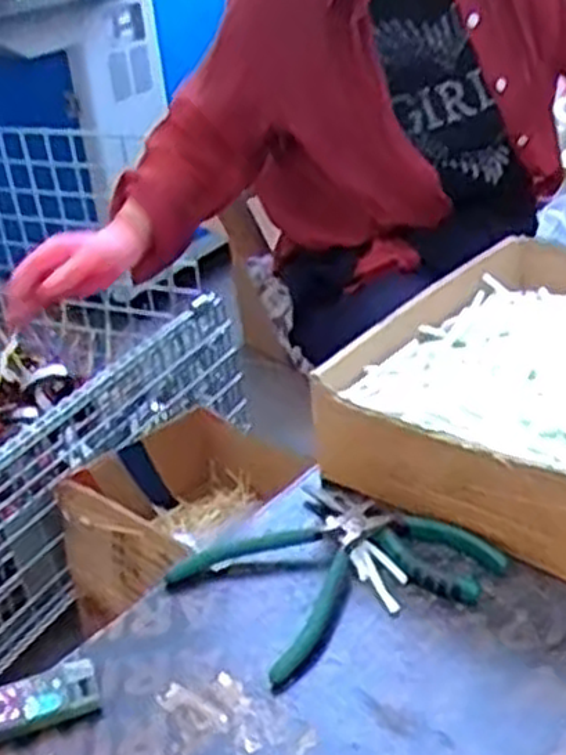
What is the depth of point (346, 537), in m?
0.60
